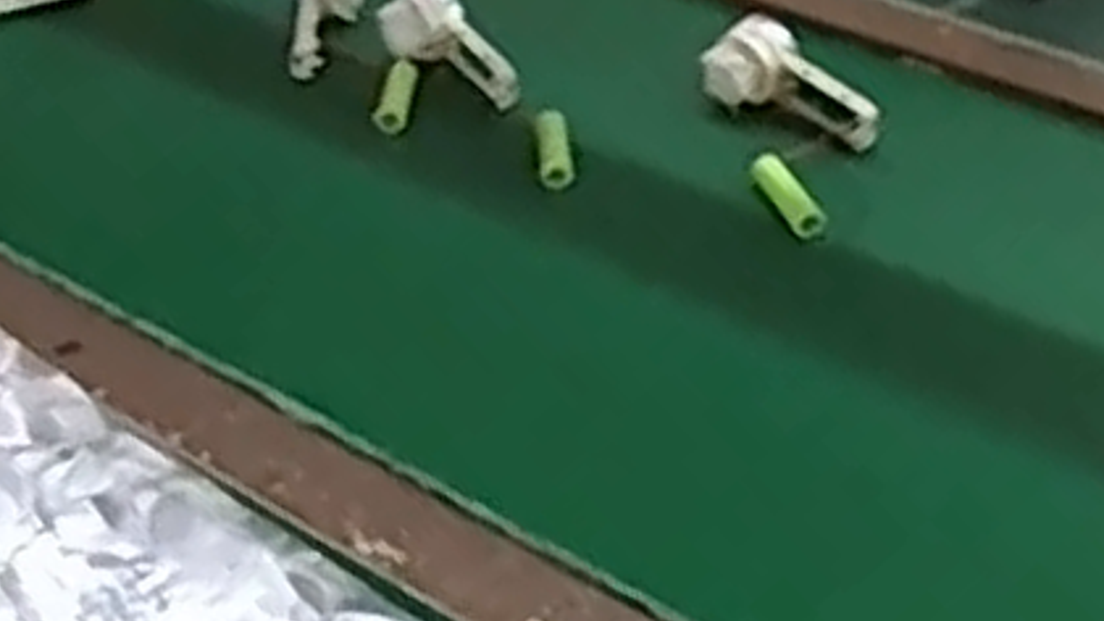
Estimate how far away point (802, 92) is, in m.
0.902
